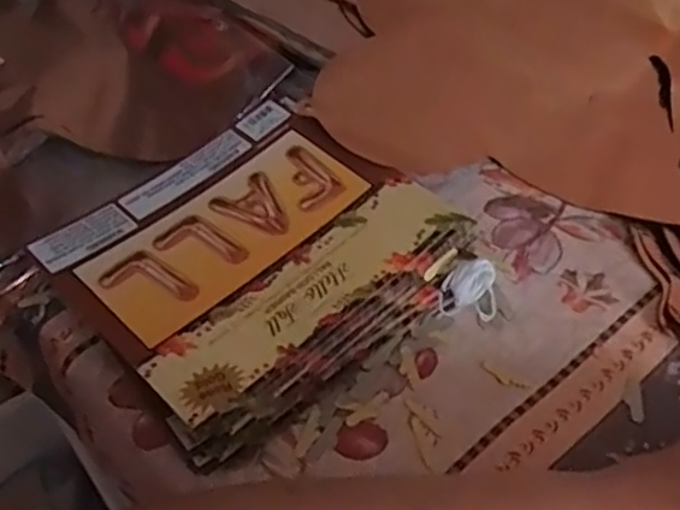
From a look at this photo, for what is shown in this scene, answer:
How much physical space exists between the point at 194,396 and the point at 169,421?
0.078 ft

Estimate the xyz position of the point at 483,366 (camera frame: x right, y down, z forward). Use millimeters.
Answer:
(80, 62, 407)

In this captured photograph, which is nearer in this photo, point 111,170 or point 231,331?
point 231,331

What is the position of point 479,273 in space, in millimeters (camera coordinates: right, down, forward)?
(81, 11, 424)

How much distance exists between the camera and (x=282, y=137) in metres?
0.480

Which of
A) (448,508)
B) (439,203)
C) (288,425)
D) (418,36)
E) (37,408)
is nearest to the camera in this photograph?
(448,508)

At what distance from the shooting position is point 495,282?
1.451 ft

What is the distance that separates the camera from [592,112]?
540mm

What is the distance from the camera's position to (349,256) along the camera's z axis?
0.422m

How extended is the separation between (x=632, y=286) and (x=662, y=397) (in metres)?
0.075

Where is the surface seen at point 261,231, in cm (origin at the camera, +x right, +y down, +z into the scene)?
(-4.6, -1.4, 43.2)

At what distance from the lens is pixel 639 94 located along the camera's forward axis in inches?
21.49

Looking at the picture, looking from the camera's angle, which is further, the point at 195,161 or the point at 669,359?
the point at 195,161

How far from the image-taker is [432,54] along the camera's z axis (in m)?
0.541

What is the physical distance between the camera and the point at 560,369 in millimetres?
408

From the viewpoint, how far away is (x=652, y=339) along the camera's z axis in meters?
0.420

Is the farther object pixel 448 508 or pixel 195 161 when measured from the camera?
pixel 195 161

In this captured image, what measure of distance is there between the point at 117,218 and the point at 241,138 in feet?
0.327

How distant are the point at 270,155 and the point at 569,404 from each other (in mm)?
236

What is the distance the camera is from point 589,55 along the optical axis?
0.565m

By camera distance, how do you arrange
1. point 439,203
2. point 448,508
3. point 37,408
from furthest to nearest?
point 37,408
point 439,203
point 448,508

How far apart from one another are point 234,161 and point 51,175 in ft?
0.396

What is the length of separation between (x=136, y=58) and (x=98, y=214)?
0.170m
